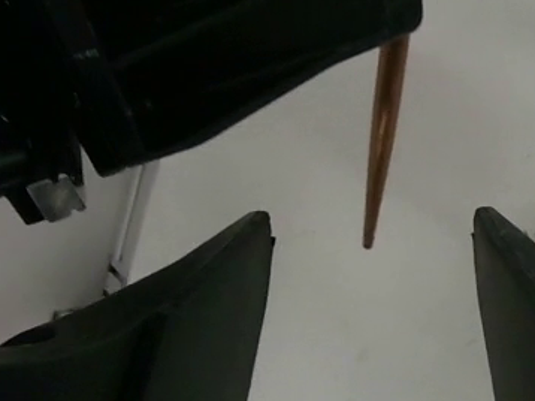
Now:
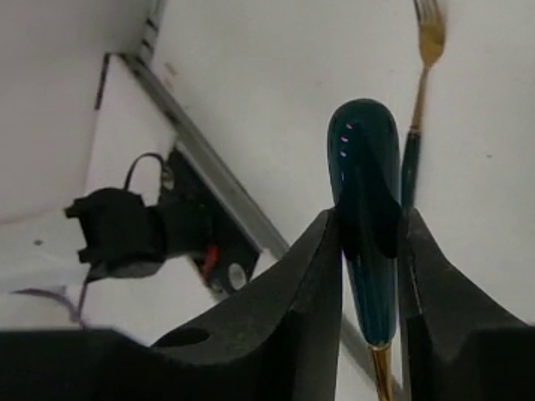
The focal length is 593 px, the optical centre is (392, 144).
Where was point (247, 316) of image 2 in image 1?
on the gripper
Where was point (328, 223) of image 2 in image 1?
on the gripper
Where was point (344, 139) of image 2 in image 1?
moved
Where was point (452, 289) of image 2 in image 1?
on the gripper
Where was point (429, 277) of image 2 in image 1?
on the gripper
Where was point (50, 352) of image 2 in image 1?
on the gripper
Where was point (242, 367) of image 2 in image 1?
on the gripper
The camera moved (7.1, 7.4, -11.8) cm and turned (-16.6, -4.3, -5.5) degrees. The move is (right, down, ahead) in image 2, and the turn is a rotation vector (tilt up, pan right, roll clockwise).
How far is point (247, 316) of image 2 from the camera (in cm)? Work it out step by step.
Match in image 1: it moves with the camera, so can't triangulate
Depth by eye ≈ 8.2 cm
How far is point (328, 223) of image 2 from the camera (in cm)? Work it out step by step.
Match in image 1: it moves with the camera, so can't triangulate
Depth by eye ≈ 12.9 cm
